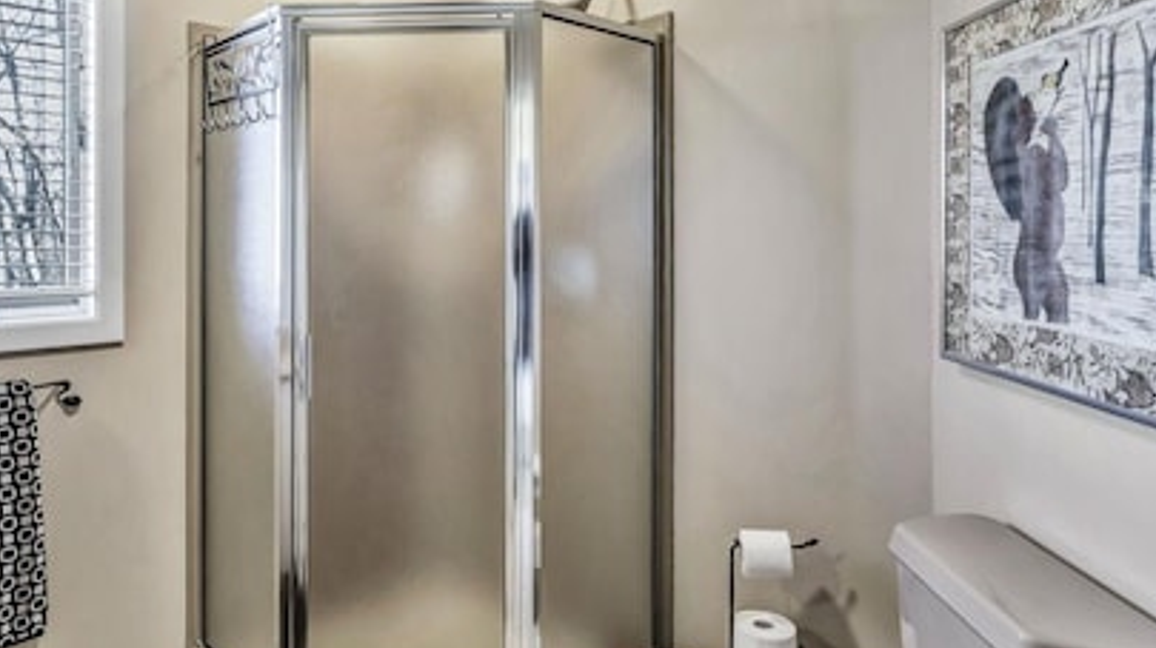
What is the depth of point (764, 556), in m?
1.793
